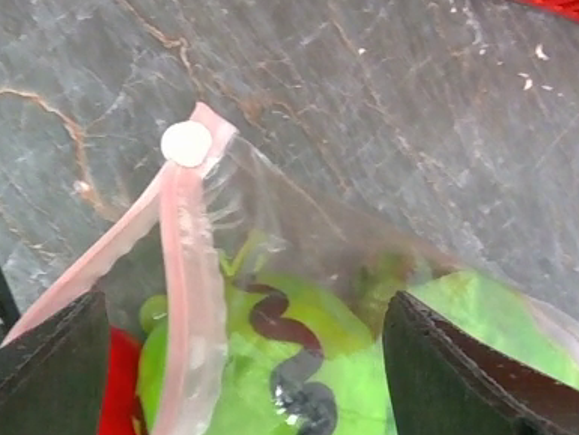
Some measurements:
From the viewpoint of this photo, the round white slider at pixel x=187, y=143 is 22.7 cm away.
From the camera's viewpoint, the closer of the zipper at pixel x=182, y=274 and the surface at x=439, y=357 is the surface at x=439, y=357.
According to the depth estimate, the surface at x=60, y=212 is 27.5 cm from the camera.
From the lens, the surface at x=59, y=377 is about 10.5 cm away.
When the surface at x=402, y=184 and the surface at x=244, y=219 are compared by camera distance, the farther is the surface at x=402, y=184.
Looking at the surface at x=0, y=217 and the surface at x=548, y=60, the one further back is the surface at x=548, y=60.
